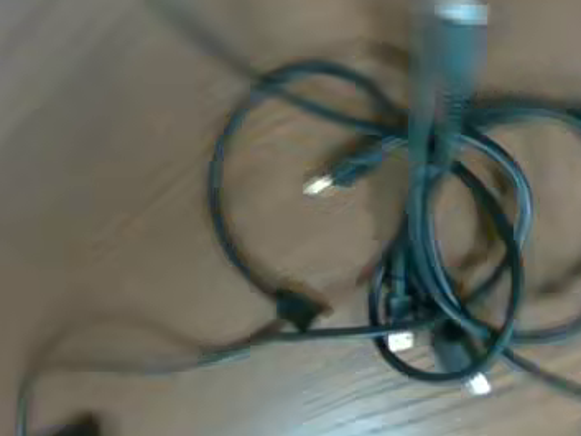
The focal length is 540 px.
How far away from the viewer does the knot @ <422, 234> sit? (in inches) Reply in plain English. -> The knot @ <422, 234> is at a depth of 9.6 in.
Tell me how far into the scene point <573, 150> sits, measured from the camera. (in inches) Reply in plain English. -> Point <573, 150> is at a depth of 8.7 in.
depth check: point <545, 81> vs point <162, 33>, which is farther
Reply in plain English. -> Between point <545, 81> and point <162, 33>, the greater distance from the camera belongs to point <162, 33>.
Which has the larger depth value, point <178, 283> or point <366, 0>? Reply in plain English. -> When point <178, 283> and point <366, 0> are compared by camera distance, the farther is point <178, 283>.
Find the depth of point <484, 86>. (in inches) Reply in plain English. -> The camera's distance to point <484, 86> comes out to 9.2 in.
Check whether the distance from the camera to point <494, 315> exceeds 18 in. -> no
